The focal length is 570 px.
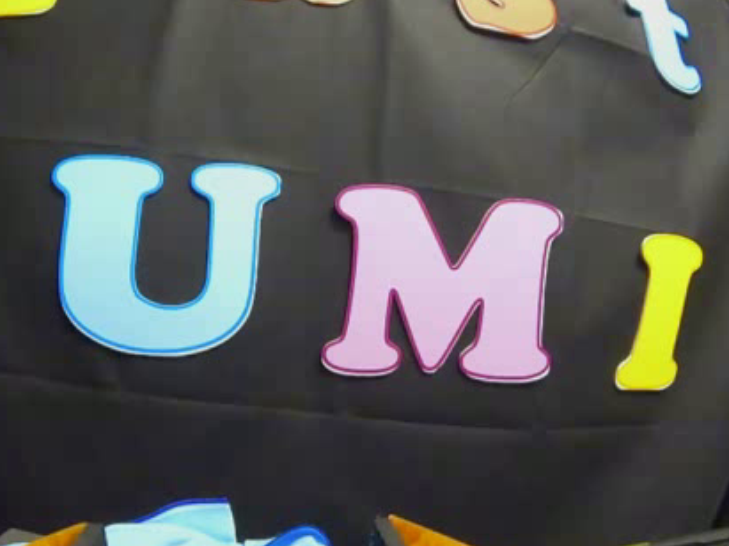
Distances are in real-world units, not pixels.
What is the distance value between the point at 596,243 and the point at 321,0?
0.662 metres

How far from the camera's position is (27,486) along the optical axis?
0.708m

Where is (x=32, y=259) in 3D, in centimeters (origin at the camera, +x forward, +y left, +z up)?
(73.5, 48.0, 2.3)

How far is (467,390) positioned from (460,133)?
0.463 m

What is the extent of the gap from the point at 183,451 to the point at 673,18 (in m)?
1.423

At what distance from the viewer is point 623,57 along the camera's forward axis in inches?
39.21

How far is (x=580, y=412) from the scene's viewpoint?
2.960ft

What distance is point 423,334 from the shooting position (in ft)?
2.801

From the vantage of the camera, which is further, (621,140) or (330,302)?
(621,140)

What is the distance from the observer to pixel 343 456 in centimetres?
81.6

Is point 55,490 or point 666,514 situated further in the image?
point 666,514

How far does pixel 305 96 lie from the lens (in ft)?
2.775

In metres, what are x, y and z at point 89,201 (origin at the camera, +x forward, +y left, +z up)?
(0.759, 0.396, 0.123)

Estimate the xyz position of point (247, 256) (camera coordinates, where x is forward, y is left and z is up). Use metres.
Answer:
(0.806, 0.167, 0.028)

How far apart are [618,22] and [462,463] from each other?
3.366 ft

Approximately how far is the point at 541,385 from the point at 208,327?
0.539 m

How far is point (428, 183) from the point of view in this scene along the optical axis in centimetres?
87.6

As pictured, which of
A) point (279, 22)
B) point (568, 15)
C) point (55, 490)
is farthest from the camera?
point (568, 15)

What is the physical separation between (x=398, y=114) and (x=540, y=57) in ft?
1.085

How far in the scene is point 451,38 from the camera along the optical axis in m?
0.912

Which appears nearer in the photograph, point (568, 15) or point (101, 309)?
point (101, 309)

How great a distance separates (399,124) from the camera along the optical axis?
874 mm

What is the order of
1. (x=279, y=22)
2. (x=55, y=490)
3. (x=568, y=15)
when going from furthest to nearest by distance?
(x=568, y=15), (x=279, y=22), (x=55, y=490)
